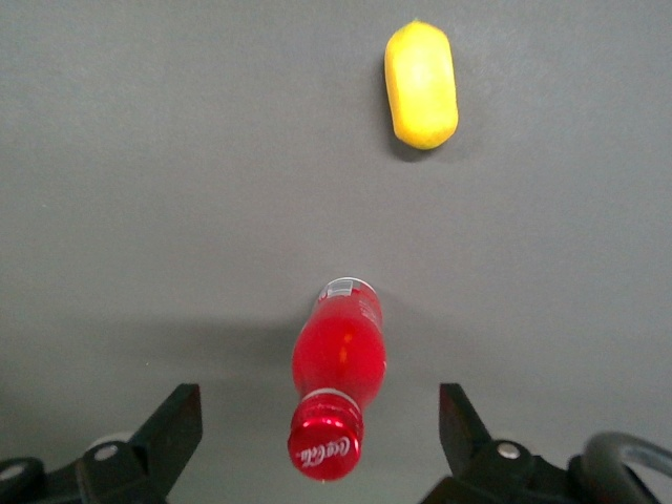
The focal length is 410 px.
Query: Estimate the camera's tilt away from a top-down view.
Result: about 8 degrees
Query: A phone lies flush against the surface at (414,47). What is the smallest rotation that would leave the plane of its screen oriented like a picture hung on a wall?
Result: about 74 degrees
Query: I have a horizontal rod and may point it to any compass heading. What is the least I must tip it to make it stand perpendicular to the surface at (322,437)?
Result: about 75 degrees
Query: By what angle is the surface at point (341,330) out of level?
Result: about 77 degrees
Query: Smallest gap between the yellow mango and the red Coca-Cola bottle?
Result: about 10.5 cm
